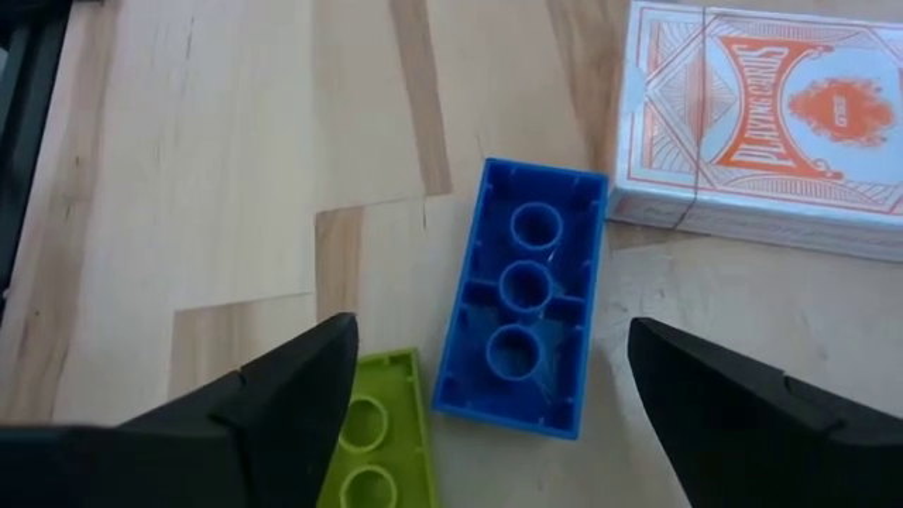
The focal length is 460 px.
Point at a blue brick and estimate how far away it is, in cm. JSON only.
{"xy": [522, 318], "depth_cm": 10.8}
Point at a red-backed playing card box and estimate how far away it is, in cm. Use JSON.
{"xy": [769, 127], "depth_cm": 12.2}
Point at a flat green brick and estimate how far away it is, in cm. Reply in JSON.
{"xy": [370, 452], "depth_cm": 11.1}
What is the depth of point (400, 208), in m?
0.143
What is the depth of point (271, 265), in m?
0.140
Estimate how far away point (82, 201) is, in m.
0.153
